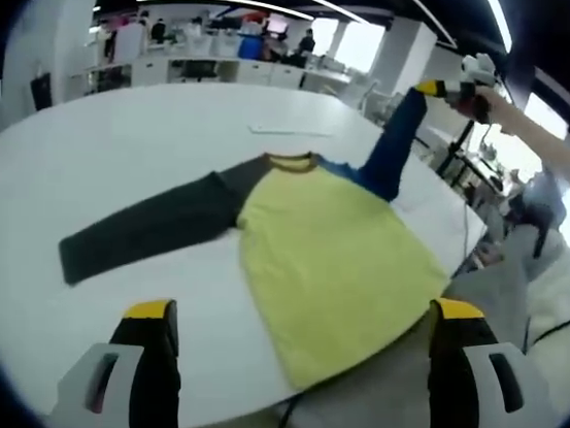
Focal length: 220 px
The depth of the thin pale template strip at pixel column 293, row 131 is 65.1 cm.
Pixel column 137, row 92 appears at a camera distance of 69.2 cm.
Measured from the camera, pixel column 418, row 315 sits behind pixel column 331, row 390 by 9.1 cm.
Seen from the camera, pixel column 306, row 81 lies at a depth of 304.3 cm.
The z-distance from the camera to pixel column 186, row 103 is 65.6 cm.
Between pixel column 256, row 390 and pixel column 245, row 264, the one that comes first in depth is pixel column 256, row 390.
